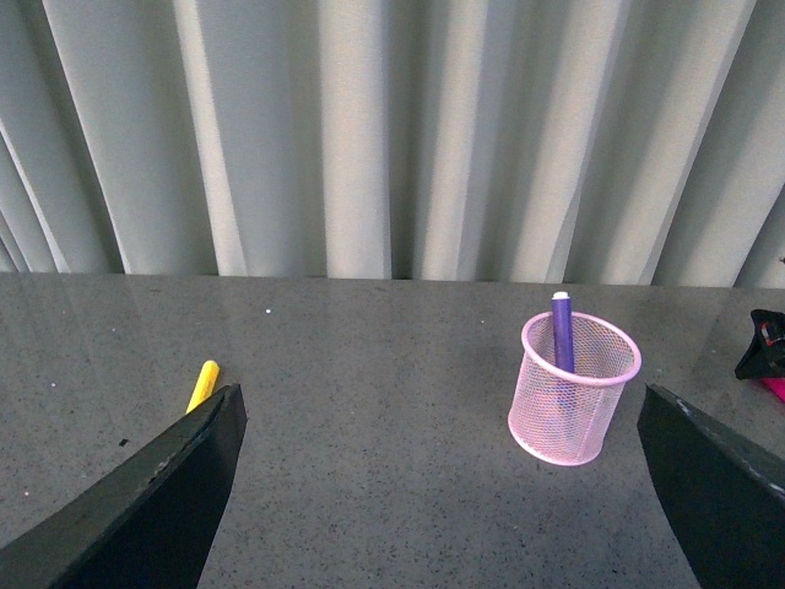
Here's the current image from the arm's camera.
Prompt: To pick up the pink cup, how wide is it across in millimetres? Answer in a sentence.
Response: I'd estimate 76 mm.

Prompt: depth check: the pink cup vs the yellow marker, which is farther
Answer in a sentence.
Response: It would be the yellow marker.

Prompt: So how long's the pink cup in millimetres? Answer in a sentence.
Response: I'd say 125 mm.

